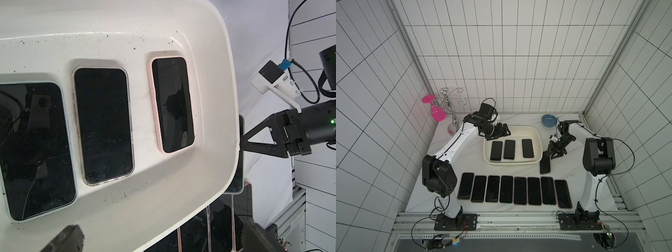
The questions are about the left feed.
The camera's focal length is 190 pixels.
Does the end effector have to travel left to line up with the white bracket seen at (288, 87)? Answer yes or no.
No
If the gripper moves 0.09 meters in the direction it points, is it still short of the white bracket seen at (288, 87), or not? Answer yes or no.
Yes
